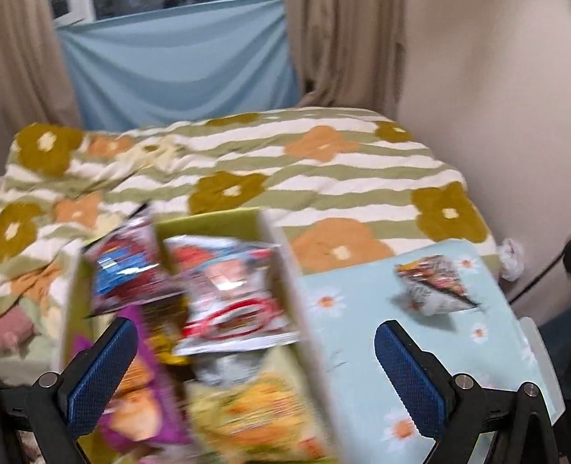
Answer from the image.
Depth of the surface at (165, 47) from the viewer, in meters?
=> In this image, the depth of the surface at (165, 47) is roughly 1.089 meters.
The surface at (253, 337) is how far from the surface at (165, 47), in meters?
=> The 3D distance between the surface at (165, 47) and the surface at (253, 337) comes to 1.431 meters.
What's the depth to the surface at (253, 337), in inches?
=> Along the camera's viewing axis, the surface at (253, 337) is 10.0 inches out.
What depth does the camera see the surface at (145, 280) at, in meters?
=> The estimated depth of the surface at (145, 280) from the camera is 0.240 meters.
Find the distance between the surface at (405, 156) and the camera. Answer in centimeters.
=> The surface at (405, 156) lies at roughly 99.6 centimeters from the camera.
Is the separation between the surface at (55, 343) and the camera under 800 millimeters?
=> Yes.
